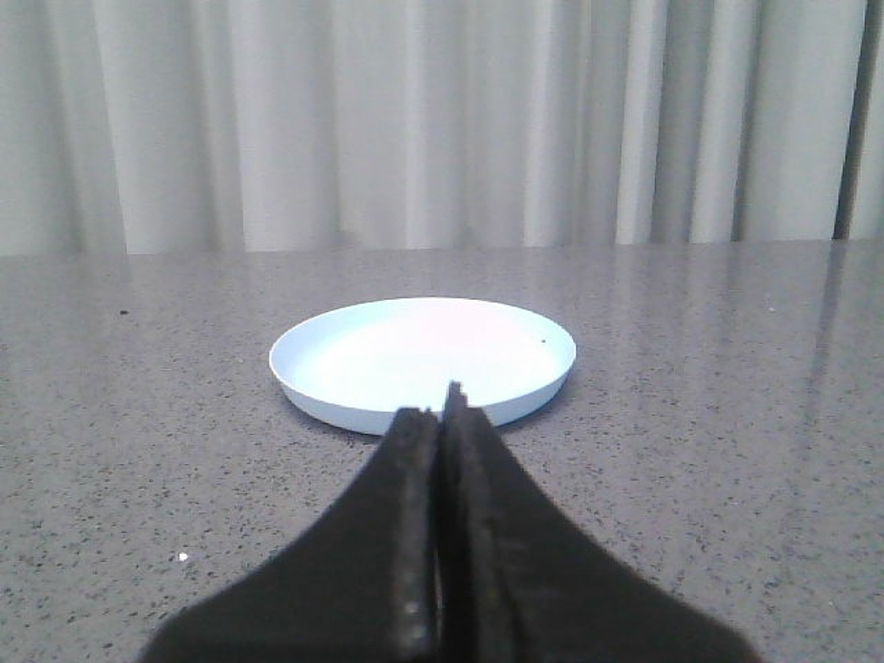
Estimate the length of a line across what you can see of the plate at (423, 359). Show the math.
Actual size: about 17.8 cm
Edge pixels: (273, 374), (576, 353)
Size in the image = sqrt((576 - 273)^2 + (374 - 353)^2) = 304 px
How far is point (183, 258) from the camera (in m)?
0.73
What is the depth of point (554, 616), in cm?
6.1
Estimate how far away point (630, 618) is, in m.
0.06
